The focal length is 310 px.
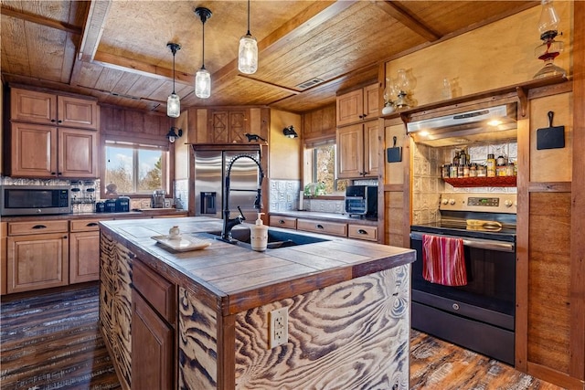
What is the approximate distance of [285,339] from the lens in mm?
1067

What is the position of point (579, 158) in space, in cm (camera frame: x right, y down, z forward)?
(171, -22, 188)

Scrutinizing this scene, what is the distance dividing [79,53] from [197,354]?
2992mm

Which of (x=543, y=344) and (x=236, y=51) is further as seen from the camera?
(x=236, y=51)

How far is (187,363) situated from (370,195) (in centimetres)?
278

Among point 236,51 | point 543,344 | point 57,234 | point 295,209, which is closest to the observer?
point 543,344

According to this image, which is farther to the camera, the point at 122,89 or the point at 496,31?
the point at 122,89

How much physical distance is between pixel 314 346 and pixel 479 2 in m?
2.44

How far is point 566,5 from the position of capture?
6.46ft

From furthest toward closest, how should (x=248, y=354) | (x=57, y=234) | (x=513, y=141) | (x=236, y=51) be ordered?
(x=57, y=234), (x=236, y=51), (x=513, y=141), (x=248, y=354)

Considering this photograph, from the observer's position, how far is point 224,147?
15.2 feet

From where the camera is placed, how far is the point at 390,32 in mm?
2559

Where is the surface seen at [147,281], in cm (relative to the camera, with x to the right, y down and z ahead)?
(-66, 39, 142)

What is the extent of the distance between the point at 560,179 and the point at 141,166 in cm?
510

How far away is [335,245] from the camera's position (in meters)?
1.68

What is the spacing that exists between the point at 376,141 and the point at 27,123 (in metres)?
4.10

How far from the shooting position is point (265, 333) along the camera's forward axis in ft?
3.33

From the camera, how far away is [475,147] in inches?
111

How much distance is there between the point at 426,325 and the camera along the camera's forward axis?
267 centimetres

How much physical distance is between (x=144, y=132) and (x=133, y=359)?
13.5 feet

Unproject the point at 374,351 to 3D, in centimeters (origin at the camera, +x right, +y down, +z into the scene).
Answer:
(36, 69, 140)

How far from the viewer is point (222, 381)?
3.04 feet
